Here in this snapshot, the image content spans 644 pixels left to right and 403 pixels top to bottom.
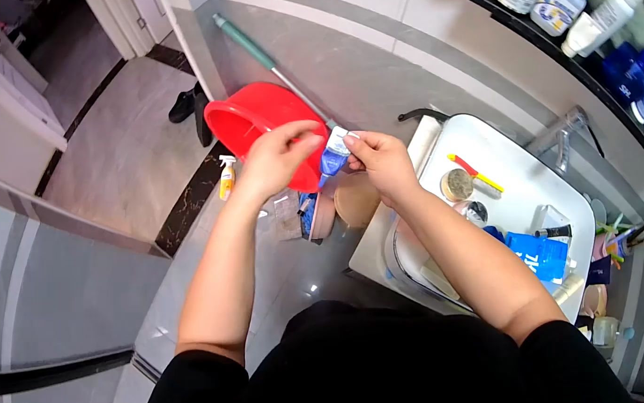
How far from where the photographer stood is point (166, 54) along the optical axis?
1788 millimetres

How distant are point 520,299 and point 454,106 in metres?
0.569

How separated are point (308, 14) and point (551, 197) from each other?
0.776 meters

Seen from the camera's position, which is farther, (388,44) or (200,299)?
(388,44)

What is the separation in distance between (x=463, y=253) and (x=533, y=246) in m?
0.392

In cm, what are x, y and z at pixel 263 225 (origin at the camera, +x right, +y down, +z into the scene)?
(-27.9, 11.3, 137.1)

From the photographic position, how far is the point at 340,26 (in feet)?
2.017

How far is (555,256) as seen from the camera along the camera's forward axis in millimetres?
467

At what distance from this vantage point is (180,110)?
4.865 feet

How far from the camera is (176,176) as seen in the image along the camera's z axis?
1.495 m

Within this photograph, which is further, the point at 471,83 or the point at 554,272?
the point at 471,83

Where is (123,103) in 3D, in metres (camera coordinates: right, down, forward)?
(-1.458, -0.704, 1.652)

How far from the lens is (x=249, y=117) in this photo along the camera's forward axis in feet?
3.086

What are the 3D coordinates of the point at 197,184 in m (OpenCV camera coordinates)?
(-0.667, -0.091, 1.443)

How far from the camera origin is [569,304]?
1.450ft

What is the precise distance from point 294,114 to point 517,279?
1.027 meters

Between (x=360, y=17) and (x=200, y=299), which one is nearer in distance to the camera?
(x=200, y=299)

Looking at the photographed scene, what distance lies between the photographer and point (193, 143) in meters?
1.492

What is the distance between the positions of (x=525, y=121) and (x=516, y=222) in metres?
0.248

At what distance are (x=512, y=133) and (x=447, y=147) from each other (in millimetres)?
193

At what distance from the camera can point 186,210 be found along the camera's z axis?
141.5 cm

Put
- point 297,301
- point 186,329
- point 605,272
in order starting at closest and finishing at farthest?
point 186,329
point 605,272
point 297,301

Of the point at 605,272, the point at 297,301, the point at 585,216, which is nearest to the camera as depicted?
the point at 605,272
